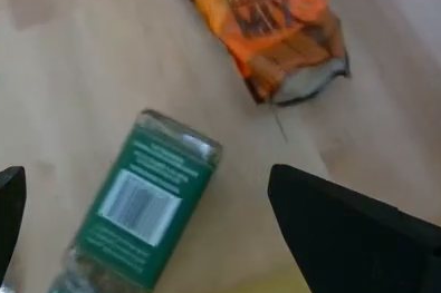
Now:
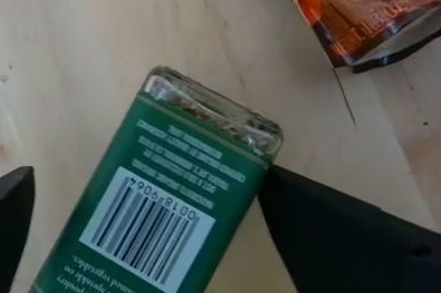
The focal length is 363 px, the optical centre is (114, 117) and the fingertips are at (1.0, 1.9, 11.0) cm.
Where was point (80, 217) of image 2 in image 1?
[99, 200]
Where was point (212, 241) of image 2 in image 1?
[179, 212]
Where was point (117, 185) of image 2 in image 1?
[121, 180]
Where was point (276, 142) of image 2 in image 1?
[217, 152]
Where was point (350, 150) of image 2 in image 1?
[284, 160]
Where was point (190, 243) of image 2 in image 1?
[165, 213]
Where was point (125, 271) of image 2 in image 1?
[126, 231]
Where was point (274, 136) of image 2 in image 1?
[215, 149]
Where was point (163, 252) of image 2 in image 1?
[149, 219]
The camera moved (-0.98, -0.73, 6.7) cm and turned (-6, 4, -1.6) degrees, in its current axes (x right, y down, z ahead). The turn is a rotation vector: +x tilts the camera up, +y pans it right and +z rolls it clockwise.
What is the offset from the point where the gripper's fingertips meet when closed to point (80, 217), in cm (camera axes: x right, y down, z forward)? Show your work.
Match in image 1: (99, 200)
Lens distortion: small
With the camera's turn undone = (99, 200) rotated by (6, -4, 1.6) degrees = (72, 160)
Parallax in y = 160 - 217 = -57 px
Pixels from centre = 160 - 117 = 43 px
Depth = (focal length * move down - pixels from centre * move ahead) / parallax = (363 * (-0.73) - 43 * 6.7) / (-57) = (-264.99 - 288.1) / (-57) = -553.09 / (-57) = 9.7 cm
Right of the camera = (x - centre x) * depth / focal length = (80 - 114) * 9.7 / 363 = -0.9 cm
Down from the camera = (y - centre y) * depth / focal length = (217 - 117) * 9.7 / 363 = 2.7 cm
From the fingertips = (right, down, depth) - fingertips = (-0.9, 2.7, 9.7) - (1.0, 1.9, 11.0) = (-1.9, 0.8, -1.3) cm
If I closed now, would that point be between the fingertips? yes
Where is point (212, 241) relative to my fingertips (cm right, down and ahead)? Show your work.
Match in image 1: (179, 212)
Lens distortion: small
With the camera's turn undone = (179, 212) rotated by (6, -4, 1.6) degrees = (150, 173)
Parallax in y = 173 - 241 = -68 px
Pixels from centre = 173 - 117 = 56 px
Depth = (focal length * move down - pixels from centre * move ahead) / parallax = (363 * (-0.73) - 56 * 6.7) / (-68) = (-264.99 - 375.2) / (-68) = -640.19 / (-68) = 9.4 cm
Right of the camera = (x - centre x) * depth / focal length = (212 - 114) * 9.4 / 363 = 2.5 cm
Down from the camera = (y - centre y) * depth / focal length = (241 - 117) * 9.4 / 363 = 3.2 cm
From the fingertips = (right, down, depth) - fingertips = (2.5, 3.2, 9.4) - (1.0, 1.9, 11.0) = (1.5, 1.3, -1.6) cm
If I closed now, would that point be between the fingertips? yes
